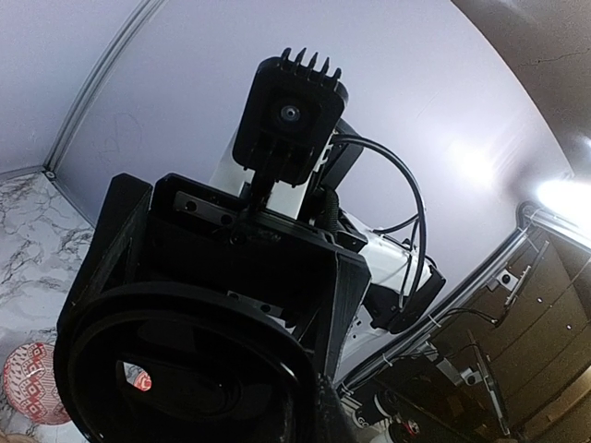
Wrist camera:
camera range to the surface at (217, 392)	9.3 centimetres
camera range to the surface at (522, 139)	59.5 centimetres
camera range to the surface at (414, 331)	74.2 centimetres
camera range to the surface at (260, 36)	56.9 centimetres
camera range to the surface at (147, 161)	65.5 centimetres
